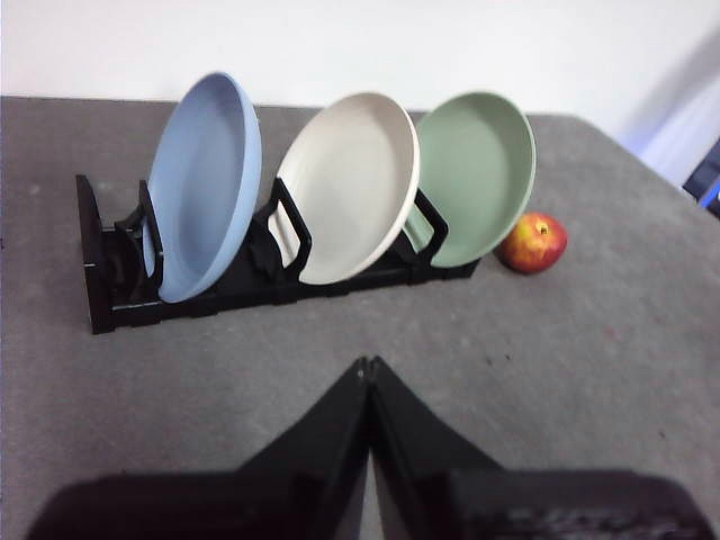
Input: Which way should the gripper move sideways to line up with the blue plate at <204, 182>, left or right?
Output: Left
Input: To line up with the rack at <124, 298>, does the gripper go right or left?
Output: Left
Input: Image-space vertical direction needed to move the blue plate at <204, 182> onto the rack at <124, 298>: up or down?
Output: Down
